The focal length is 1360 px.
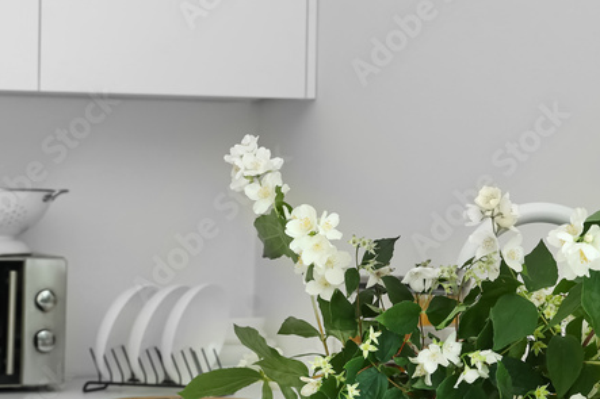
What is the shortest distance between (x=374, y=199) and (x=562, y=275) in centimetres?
66

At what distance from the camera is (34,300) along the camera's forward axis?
2502 mm

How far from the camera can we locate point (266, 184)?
3.84ft

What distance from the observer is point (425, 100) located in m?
2.20

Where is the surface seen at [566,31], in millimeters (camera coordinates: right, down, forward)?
(363, -229, 1849)

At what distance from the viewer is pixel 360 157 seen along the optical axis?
2427mm

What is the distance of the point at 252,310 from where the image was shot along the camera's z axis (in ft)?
9.60

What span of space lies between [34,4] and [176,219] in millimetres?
621

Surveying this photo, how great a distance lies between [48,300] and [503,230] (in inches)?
59.1

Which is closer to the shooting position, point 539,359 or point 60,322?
point 539,359

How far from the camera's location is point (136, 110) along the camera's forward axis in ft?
9.34

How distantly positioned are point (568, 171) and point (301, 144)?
927 mm

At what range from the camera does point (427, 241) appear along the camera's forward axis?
7.12 ft

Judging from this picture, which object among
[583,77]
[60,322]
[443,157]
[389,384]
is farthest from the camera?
[60,322]

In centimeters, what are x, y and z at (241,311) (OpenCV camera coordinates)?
(-12, 24, 292)

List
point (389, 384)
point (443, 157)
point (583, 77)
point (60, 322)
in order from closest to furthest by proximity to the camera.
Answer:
point (389, 384)
point (583, 77)
point (443, 157)
point (60, 322)

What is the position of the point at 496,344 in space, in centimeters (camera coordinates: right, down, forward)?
(16, 12, 109)

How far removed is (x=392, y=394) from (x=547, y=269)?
0.17m

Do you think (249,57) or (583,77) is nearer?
(583,77)

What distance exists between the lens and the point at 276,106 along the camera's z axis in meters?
2.80

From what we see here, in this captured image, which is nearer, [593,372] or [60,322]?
[593,372]

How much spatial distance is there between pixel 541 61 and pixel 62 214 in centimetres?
123

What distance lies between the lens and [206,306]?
264 cm
